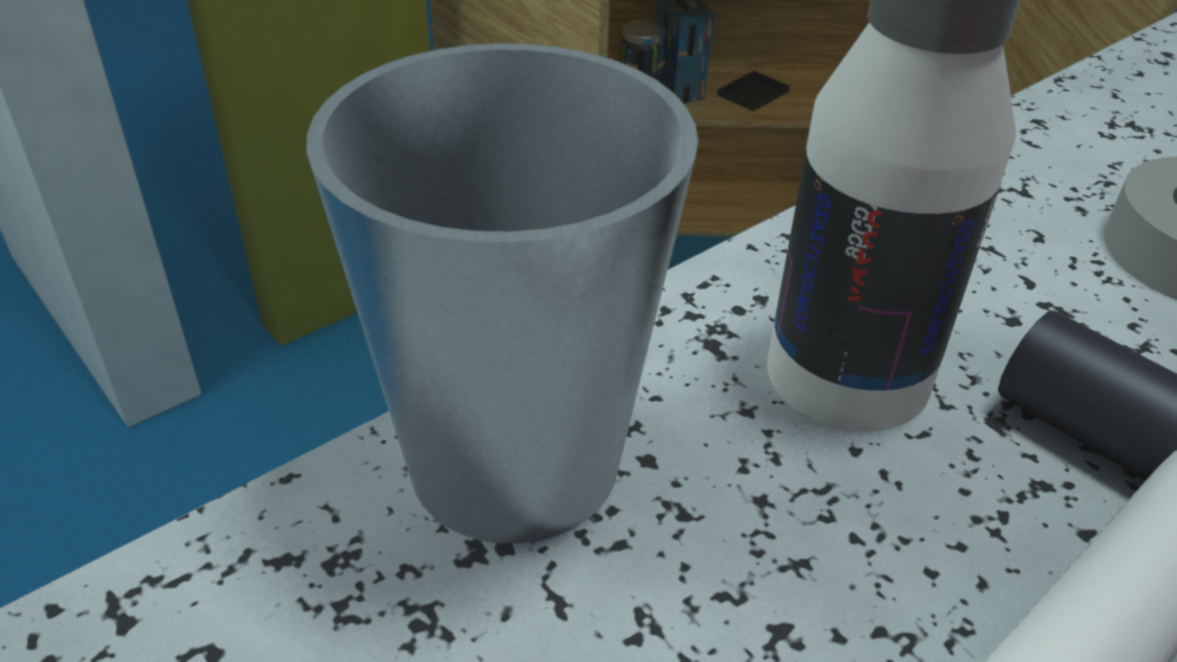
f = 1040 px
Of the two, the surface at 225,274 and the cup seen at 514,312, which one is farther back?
surface at 225,274
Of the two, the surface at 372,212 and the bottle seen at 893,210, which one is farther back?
bottle seen at 893,210
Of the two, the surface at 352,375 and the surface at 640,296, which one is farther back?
surface at 352,375
